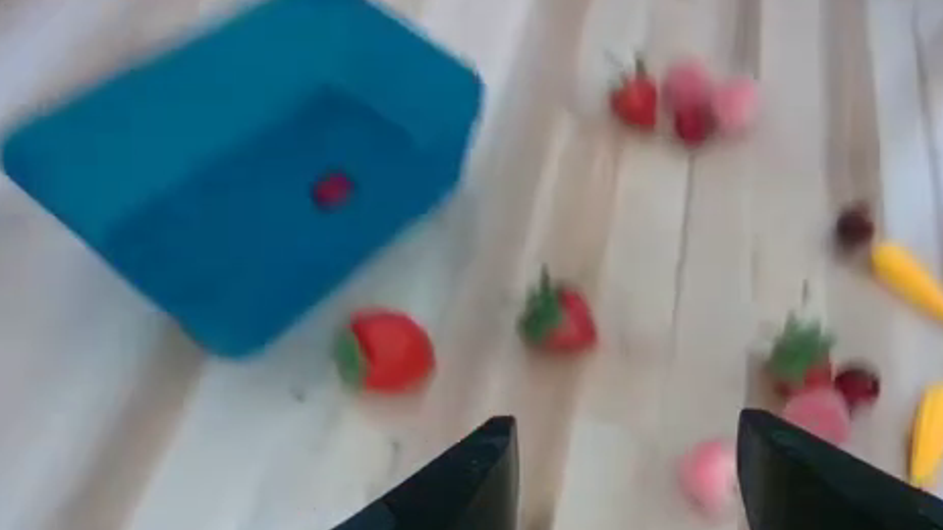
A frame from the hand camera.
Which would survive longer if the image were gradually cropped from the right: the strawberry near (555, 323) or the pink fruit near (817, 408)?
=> The strawberry.
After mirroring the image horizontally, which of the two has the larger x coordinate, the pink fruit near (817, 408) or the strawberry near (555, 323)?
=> The strawberry.
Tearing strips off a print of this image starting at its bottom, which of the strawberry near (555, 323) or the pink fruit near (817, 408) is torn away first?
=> The pink fruit.
